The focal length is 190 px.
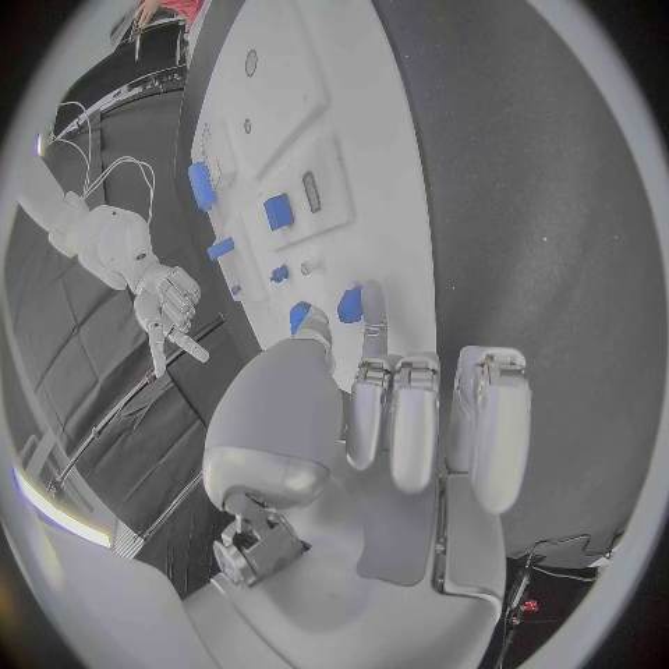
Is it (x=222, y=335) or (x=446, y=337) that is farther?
(x=222, y=335)

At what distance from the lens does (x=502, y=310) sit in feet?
0.295

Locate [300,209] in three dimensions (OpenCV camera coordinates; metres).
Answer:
(-0.031, -0.085, 0.144)

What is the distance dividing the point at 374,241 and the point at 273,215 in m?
0.085

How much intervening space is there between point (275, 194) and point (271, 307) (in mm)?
156

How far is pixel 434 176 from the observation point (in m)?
0.085

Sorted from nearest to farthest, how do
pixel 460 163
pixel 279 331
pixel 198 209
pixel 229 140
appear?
pixel 460 163, pixel 229 140, pixel 279 331, pixel 198 209

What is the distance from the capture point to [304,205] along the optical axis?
13.9cm

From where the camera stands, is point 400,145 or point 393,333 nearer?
point 400,145

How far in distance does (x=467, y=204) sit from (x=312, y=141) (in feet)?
0.384

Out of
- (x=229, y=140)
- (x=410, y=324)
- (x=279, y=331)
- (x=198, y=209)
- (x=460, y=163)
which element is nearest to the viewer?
(x=460, y=163)

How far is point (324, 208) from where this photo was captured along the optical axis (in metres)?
0.129

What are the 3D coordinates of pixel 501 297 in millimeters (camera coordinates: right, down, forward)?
(98, -18, 88)

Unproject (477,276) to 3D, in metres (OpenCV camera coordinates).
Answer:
(0.084, -0.029, 0.094)

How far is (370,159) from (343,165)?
0.82 inches

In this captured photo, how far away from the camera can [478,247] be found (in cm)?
8.6

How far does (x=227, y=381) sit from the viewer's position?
1.111m

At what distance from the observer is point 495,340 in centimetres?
10.0

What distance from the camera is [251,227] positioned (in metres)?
0.220

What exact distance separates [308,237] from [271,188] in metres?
0.055

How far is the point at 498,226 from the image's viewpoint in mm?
74

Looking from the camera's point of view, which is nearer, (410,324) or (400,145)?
(400,145)

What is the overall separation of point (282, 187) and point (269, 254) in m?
0.086
